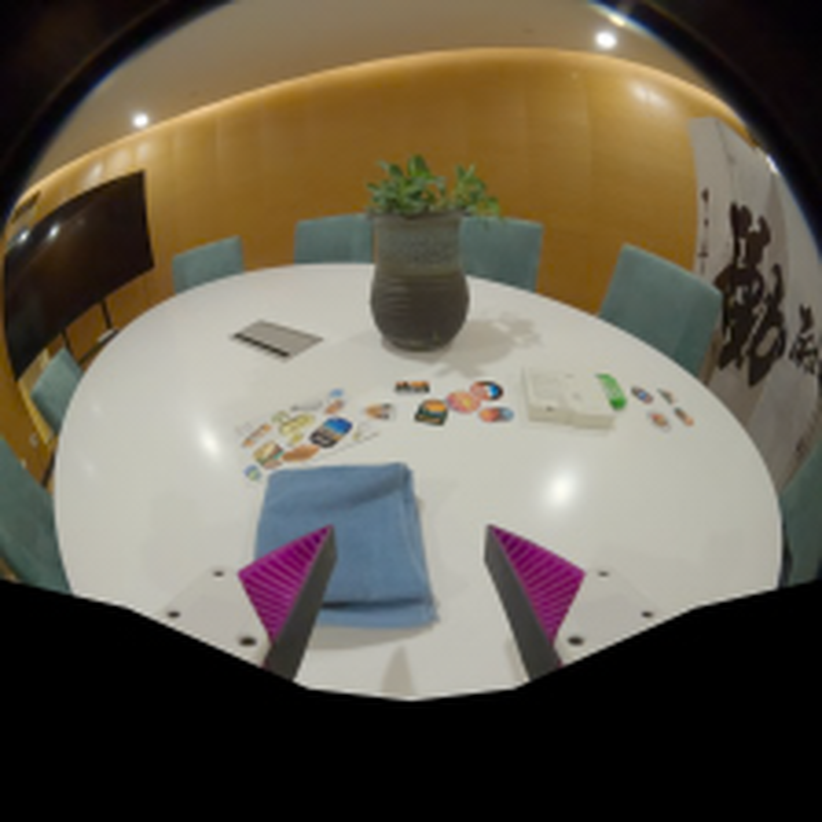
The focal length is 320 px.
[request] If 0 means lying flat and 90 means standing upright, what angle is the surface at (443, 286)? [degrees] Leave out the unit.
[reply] 75
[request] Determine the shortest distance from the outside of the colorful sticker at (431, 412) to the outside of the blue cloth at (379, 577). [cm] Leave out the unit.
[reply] 14
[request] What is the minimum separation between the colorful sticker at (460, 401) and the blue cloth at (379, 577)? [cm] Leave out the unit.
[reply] 18
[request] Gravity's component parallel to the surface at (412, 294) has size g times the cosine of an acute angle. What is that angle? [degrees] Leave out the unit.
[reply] 15
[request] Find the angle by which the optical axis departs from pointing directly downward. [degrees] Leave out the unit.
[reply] 51
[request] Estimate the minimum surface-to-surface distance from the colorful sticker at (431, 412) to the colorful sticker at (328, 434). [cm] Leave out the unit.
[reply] 10
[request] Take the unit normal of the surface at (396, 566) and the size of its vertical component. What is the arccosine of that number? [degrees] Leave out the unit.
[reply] 6
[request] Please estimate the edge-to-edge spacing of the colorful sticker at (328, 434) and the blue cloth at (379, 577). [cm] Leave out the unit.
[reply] 10
